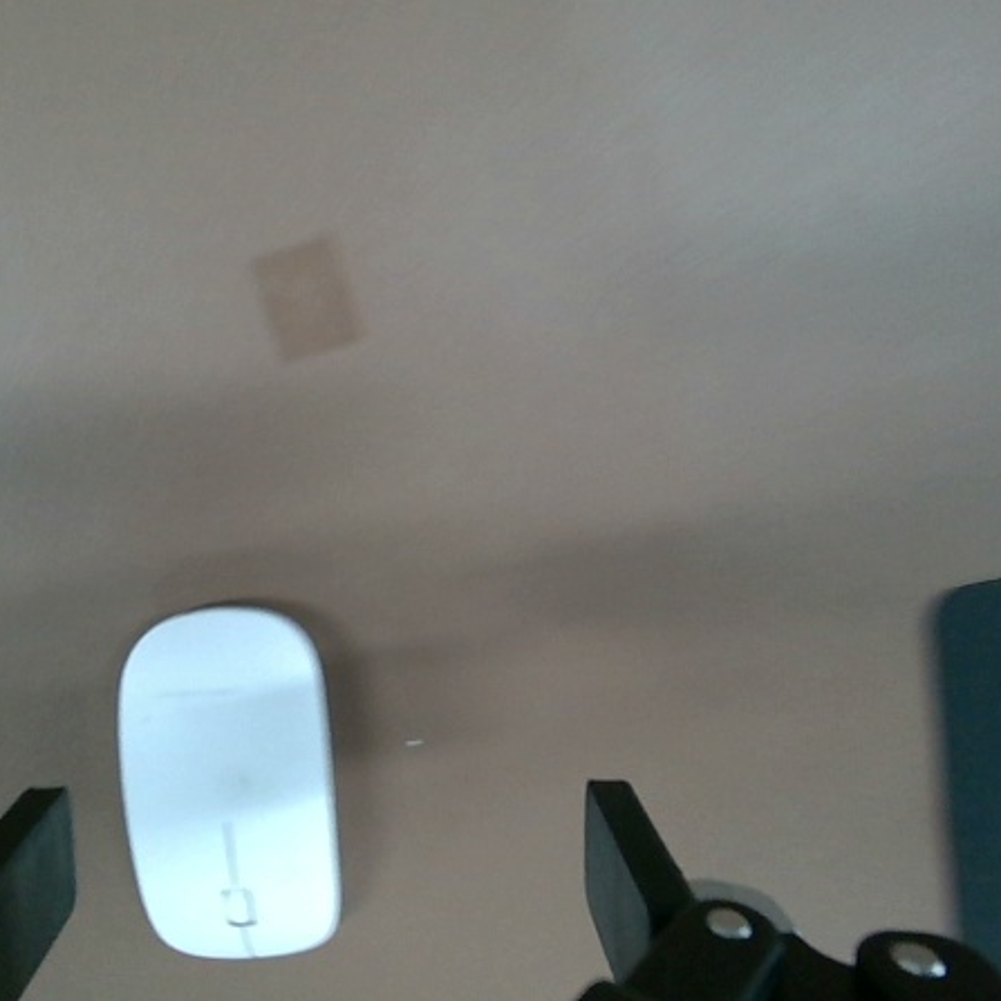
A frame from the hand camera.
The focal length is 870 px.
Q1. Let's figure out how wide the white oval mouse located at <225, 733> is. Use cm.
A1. 6.2 centimetres

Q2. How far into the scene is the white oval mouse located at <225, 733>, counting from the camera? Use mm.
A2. 256 millimetres

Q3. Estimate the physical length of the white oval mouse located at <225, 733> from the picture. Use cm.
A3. 11.2 centimetres

